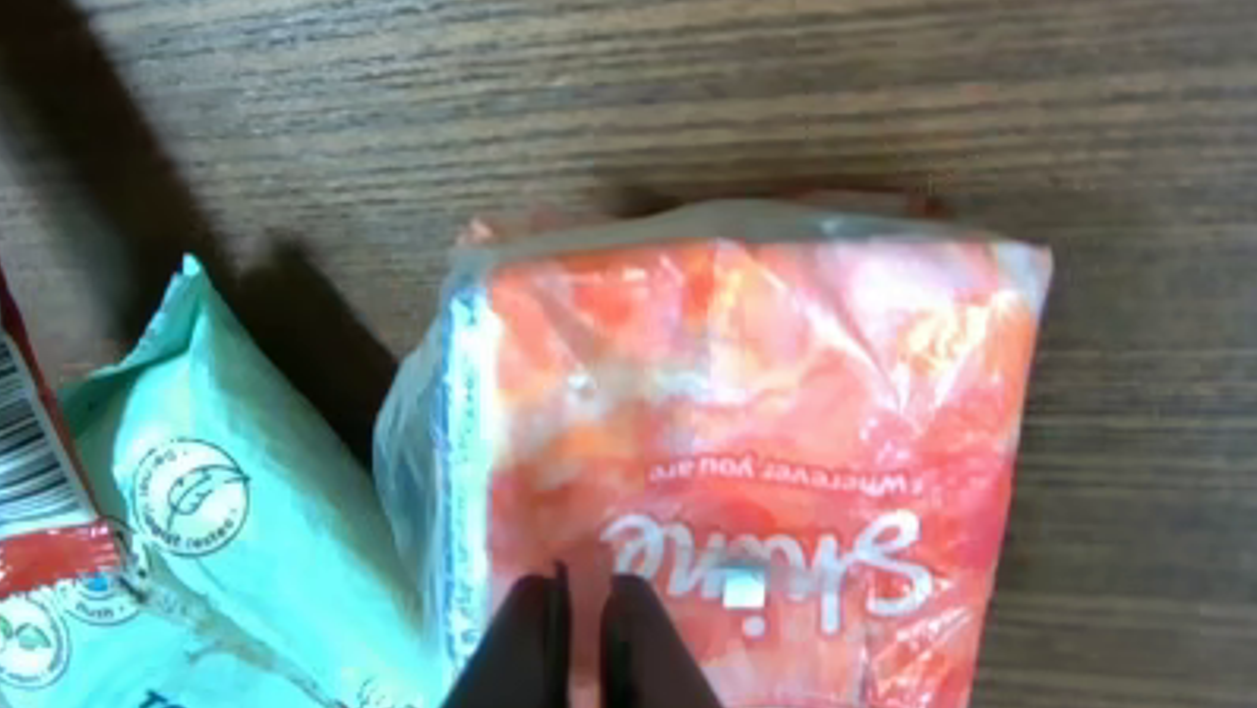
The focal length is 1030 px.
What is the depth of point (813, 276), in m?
0.09
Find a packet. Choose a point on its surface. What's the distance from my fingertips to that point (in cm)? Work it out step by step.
Where the fingertips would meet: pixel (581, 622), depth ≈ 9.5 cm
Packet: pixel (702, 409), depth ≈ 9.3 cm
Ahead = object depth - fingertip depth = 9.3 - 9.5 = -0.2 cm
Right of the fingertips ≈ 1.1 cm
Down from the fingertips ≈ -2.0 cm
Total distance = sqrt(ahead^2 + right^2 + down^2) = sqrt((-0.2)^2 + 1.1^2 + (-2.0)^2) = 2.3 cm
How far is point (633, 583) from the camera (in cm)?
8.8
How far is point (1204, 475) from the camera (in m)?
0.12
